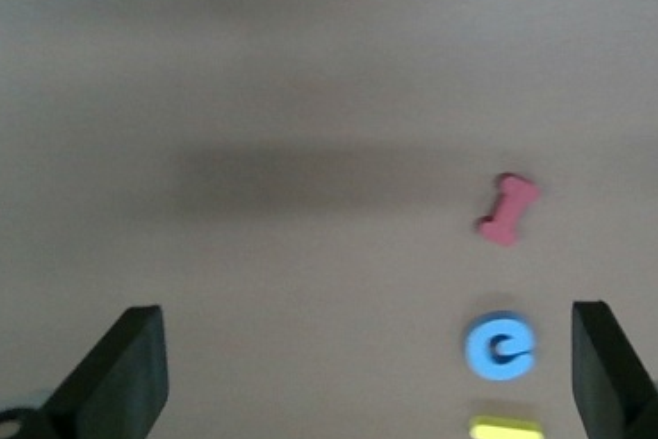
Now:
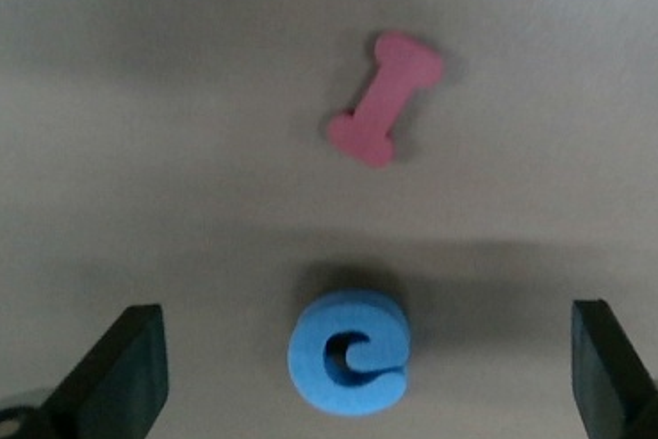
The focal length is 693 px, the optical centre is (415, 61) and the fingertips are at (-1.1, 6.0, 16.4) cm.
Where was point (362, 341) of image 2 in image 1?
[508, 339]
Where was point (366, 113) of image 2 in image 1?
[499, 219]
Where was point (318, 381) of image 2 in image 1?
[483, 363]
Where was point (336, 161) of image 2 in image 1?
[483, 244]
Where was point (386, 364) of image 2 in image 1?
[521, 350]
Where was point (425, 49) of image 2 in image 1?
[530, 182]
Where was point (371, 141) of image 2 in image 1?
[504, 233]
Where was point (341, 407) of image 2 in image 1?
[497, 376]
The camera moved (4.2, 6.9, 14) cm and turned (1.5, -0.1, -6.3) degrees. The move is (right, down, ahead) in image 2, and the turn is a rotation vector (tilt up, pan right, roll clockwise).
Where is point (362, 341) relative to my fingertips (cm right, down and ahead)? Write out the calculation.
Same point in image 1: (508, 339)
Lens distortion: small
With the camera's turn undone = (508, 339) rotated by (-1.5, 0.1, 6.3) degrees = (478, 369)
Parallax in x = 478 - 362 = 116 px
Pixels from centre = 478 - 415 = 63 px
Depth = (focal length * move right - pixels from centre * move ahead) / parallax = (693 * 4.2 - 63 * 14) / 116 = (2910.6 - 882) / 116 = 2028.6 / 116 = 17.5 cm
Right of the camera = (x - centre x) * depth / focal length = (362 - 415) * 17.5 / 693 = -1.3 cm
Down from the camera = (y - centre y) * depth / focal length = (341 - 61) * 17.5 / 693 = 7.1 cm
Offset = (right, down, depth) - fingertips = (-1.3, 7.1, 17.5) - (-1.1, 6.0, 16.4) = (-0.2, 1.1, 1.1) cm
If I closed now, would that point be between the fingertips? maybe
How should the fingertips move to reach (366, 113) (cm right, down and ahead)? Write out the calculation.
Same point in image 1: (499, 219)
Lens distortion: small
With the camera's turn undone = (499, 219) rotated by (-1.5, 0.1, 6.3) degrees = (482, 247)
Parallax in y = 247 - 113 = 134 px
Pixels from centre = 247 - 61 = 186 px
Depth = (focal length * move down - pixels from centre * move ahead) / parallax = (693 * 6.9 - 186 * 14) / 134 = (4781.7 - 2604) / 134 = 2177.7 / 134 = 16.3 cm
Right of the camera = (x - centre x) * depth / focal length = (366 - 415) * 16.3 / 693 = -1.2 cm
Down from the camera = (y - centre y) * depth / focal length = (113 - 61) * 16.3 / 693 = 1.2 cm
Offset = (right, down, depth) - fingertips = (-1.2, 1.2, 16.3) - (-1.1, 6.0, 16.4) = (-0.1, -4.8, -0.1) cm
If I closed now, would that point be between the fingertips? no
